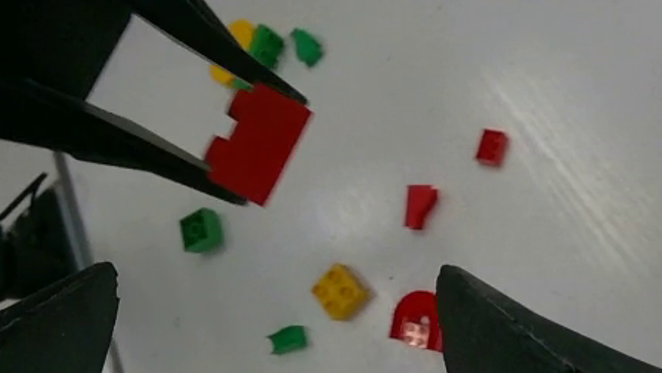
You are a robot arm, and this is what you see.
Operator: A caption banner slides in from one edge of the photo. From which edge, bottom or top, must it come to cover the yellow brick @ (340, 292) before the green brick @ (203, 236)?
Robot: bottom
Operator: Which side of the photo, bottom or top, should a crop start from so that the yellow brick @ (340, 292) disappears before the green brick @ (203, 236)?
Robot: bottom
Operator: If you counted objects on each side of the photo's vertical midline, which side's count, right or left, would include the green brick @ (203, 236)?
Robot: left
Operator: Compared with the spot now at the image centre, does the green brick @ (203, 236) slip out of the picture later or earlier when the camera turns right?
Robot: earlier
